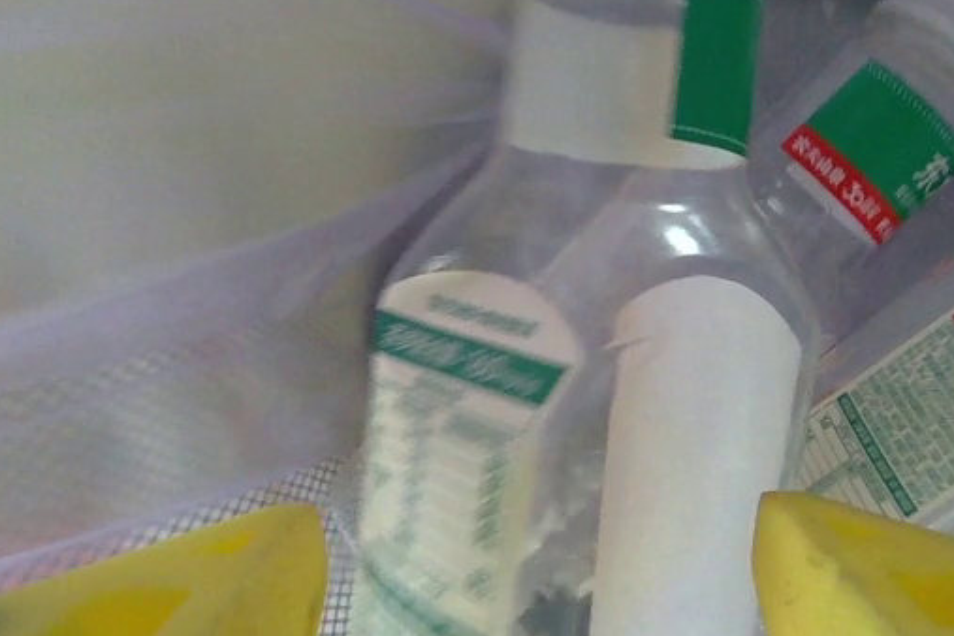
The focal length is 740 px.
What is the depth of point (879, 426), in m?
0.150
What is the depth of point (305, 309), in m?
0.260
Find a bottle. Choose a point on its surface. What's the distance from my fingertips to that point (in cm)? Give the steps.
Where the fingertips would meet: pixel (538, 532), depth ≈ 9.3 cm
Bottle: pixel (830, 151), depth ≈ 17.0 cm
Forward = object depth - fingertip depth = 17.0 - 9.3 = 7.7 cm
Right of the fingertips ≈ 7.0 cm
Down from the fingertips ≈ -5.8 cm
Total distance = √(forward² + right² + down²) = √(7.7² + 7.0² + (-5.8)²) = 11.9 cm
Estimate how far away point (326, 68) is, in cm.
25.8
